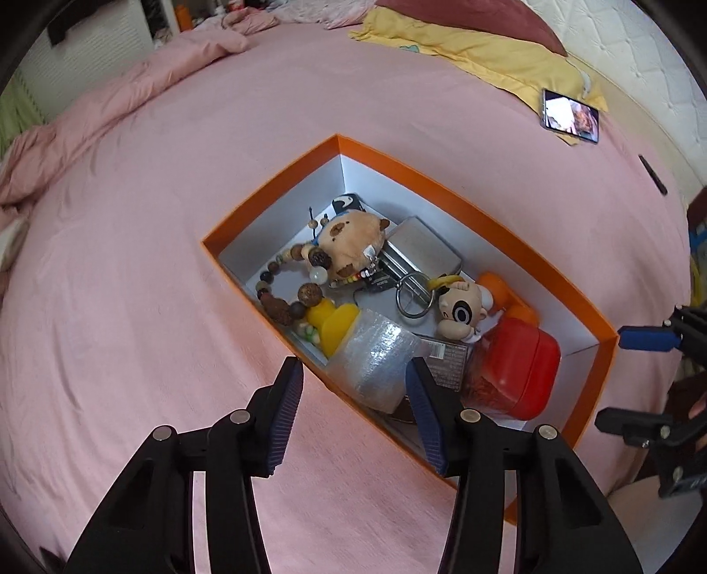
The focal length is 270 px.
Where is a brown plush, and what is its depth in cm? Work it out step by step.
Pixel: (344, 238)
Edges: (325, 251), (384, 232)
Span in pixels = √((384 - 325)² + (251 - 232)²) = 62 px
Actual span ≈ 4.0 cm
Distance = focal length × actual span / span in pixels = 270 × 4.0 / 62 = 17.4 cm
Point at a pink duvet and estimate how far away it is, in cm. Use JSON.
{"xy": [123, 334], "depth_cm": 18.6}
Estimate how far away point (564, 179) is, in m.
0.24
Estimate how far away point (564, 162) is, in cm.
25.7
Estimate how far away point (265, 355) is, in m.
0.18
